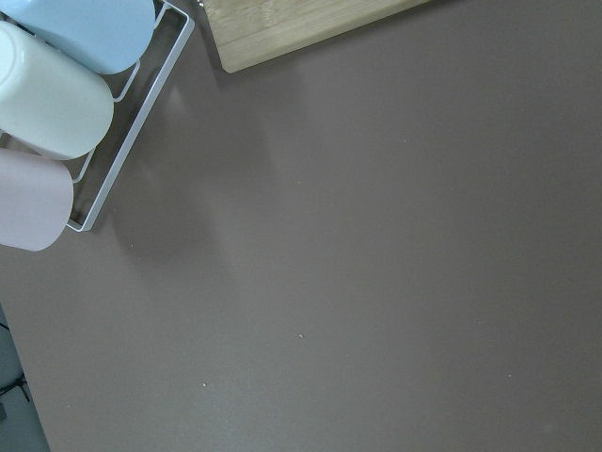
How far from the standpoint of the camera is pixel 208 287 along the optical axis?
420mm

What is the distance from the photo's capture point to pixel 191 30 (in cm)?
40.1

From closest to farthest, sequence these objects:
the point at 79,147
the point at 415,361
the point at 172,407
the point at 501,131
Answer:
the point at 79,147, the point at 501,131, the point at 415,361, the point at 172,407

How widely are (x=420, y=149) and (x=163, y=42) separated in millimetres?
254

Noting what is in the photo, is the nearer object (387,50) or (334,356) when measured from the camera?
(387,50)

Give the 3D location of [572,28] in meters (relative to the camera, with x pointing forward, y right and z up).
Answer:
(0.356, 0.222, 0.164)

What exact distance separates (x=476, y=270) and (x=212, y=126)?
271 mm

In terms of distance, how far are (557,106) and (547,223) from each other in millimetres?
97

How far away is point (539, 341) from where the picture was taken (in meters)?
0.380

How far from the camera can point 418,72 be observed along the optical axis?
1.233 ft

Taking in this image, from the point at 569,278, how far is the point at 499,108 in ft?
0.512

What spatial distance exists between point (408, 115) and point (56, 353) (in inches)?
16.47

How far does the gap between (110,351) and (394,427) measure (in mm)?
287

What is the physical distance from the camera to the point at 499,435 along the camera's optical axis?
0.392 metres

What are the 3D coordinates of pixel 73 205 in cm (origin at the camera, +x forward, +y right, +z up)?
(43.3, -22.5, 2.3)

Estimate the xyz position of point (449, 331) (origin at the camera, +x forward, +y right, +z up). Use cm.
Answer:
(39.1, 13.2, -9.2)

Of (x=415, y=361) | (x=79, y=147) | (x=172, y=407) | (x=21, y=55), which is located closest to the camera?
(x=21, y=55)

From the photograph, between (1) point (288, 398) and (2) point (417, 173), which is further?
(1) point (288, 398)

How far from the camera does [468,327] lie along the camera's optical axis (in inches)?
15.27

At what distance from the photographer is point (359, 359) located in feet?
1.326

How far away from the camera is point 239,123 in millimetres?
402

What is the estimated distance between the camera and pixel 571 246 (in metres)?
0.370

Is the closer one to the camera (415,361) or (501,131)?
(501,131)
